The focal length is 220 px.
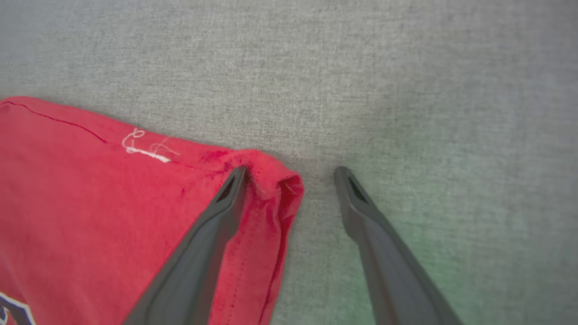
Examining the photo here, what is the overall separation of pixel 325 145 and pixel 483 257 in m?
0.077

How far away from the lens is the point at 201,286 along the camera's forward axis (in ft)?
0.196

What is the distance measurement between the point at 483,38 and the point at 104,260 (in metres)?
0.210

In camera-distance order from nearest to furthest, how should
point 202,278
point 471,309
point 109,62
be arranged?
point 202,278
point 471,309
point 109,62

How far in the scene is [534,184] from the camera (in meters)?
0.082

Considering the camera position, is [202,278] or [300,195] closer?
[202,278]

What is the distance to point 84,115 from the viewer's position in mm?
123

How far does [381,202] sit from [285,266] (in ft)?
0.166

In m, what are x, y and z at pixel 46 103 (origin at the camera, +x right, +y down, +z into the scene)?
(-0.153, -0.036, 0.131)

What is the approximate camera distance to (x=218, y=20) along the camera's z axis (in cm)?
11.6

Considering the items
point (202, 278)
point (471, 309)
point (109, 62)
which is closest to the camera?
point (202, 278)

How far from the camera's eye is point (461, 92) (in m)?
0.090

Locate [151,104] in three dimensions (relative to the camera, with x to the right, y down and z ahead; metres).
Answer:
(-0.075, -0.030, 0.119)

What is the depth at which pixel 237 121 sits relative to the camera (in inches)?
4.24

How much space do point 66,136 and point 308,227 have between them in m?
0.151

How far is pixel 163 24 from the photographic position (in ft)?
0.407

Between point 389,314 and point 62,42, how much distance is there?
0.235 m

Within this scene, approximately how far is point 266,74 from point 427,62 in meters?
0.072

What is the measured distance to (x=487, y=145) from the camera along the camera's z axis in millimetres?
86

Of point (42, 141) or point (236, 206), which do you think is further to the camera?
point (42, 141)

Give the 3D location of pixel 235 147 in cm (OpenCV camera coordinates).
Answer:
(-2.6, -0.6, 10.7)

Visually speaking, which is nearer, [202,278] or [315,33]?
[202,278]

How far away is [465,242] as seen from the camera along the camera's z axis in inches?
3.36
